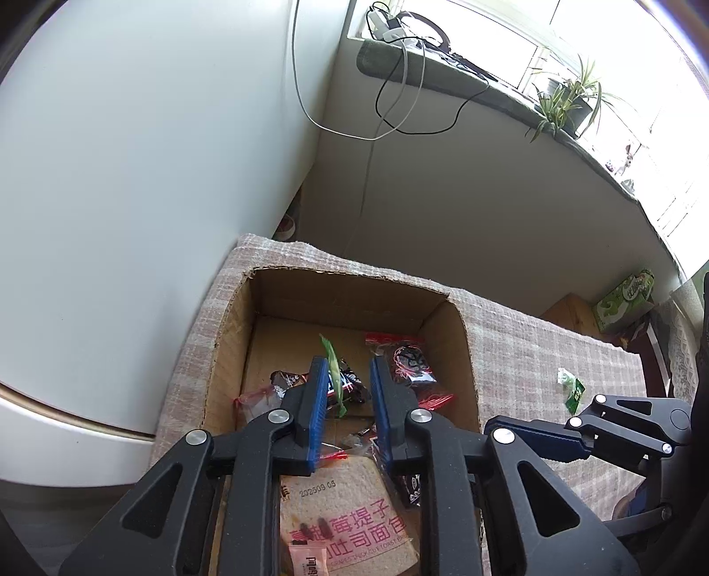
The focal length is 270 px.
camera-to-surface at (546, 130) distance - 38.7 centimeters
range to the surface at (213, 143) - 17.1 centimeters
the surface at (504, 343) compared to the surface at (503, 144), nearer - The surface at (504, 343)
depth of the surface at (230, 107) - 16.9 centimeters
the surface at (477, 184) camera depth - 54.5 centimeters
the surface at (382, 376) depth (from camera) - 10.2 centimeters
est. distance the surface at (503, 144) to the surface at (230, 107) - 54.1 centimeters
